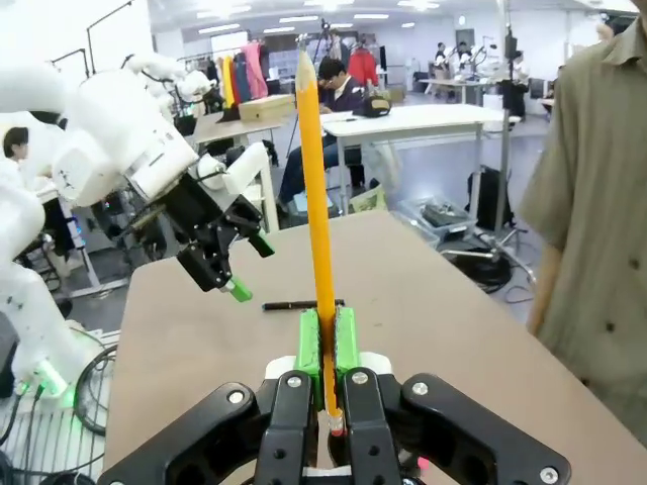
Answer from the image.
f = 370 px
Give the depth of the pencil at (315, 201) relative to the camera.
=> It's 125 millimeters away.
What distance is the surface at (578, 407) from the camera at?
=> Roughly 336 millimeters from the viewpoint.
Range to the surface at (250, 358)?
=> About 481 millimeters.
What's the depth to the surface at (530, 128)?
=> Maybe 4788 millimeters.
